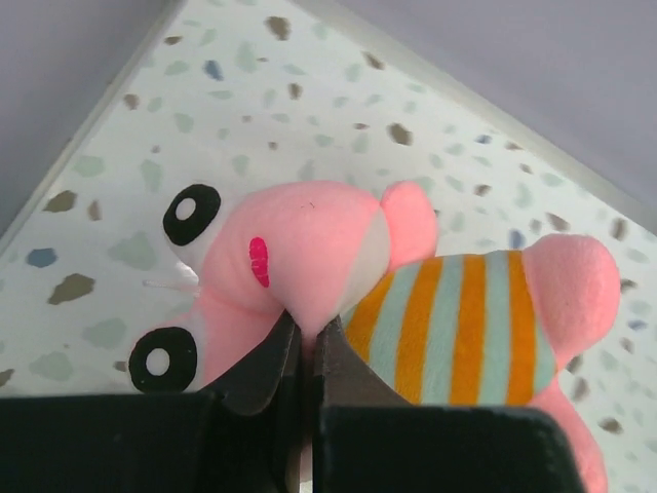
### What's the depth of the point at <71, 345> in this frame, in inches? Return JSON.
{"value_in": 9.2}

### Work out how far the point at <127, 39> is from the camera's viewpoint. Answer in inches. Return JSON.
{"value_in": 10.4}

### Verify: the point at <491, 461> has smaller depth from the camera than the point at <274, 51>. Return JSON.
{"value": true}

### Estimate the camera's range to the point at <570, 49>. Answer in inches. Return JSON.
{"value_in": 9.9}

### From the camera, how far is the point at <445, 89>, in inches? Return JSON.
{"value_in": 12.3}

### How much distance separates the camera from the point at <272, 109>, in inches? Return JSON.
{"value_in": 10.9}

